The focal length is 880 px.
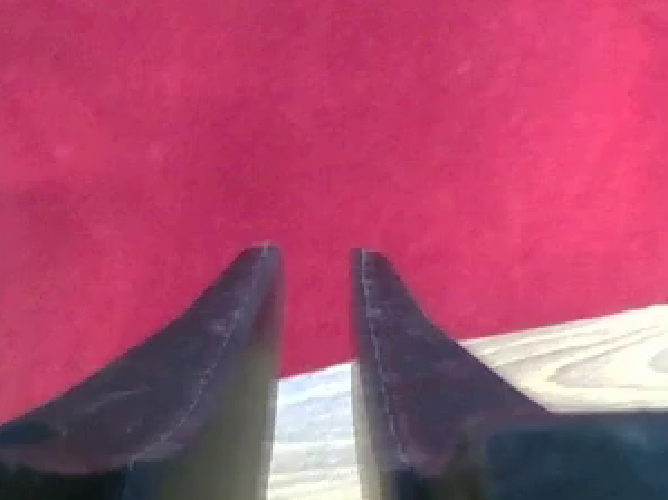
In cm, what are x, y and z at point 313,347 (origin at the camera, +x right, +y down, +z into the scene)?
(-0.6, 2.7, 25.5)

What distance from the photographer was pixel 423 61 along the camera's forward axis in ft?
0.793

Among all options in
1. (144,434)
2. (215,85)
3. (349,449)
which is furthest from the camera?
(349,449)

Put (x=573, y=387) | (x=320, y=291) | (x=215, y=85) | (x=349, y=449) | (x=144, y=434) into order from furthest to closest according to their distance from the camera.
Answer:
(x=573, y=387) > (x=349, y=449) > (x=320, y=291) > (x=215, y=85) > (x=144, y=434)

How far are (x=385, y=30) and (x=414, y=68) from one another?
0.014 metres

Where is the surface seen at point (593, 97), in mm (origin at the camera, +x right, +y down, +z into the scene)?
(82, -48, 271)

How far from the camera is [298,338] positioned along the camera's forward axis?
0.252 meters

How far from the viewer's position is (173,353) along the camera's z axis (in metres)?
0.098

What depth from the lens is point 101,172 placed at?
0.713 feet

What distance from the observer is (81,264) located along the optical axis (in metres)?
0.222

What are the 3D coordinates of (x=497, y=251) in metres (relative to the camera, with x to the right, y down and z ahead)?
(0.051, 0.000, 0.272)

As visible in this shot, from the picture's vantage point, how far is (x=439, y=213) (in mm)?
259

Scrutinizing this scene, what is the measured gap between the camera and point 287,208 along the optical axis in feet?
0.788

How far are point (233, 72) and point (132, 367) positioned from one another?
5.53 inches

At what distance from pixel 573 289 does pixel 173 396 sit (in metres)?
0.219

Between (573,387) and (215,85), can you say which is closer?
(215,85)

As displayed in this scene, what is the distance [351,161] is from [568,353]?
120 mm

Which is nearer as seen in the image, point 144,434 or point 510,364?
point 144,434

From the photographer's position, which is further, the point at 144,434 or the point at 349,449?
the point at 349,449

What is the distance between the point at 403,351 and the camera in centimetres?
9.7

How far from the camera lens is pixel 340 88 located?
0.235 metres
